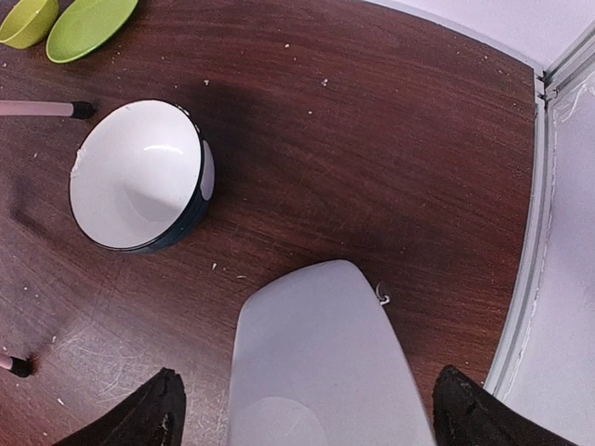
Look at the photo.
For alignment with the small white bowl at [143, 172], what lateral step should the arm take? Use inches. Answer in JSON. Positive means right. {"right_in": -5.3}
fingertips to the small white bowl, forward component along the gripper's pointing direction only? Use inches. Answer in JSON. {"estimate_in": 6.7}
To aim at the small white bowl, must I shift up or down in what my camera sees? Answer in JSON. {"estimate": "up"}
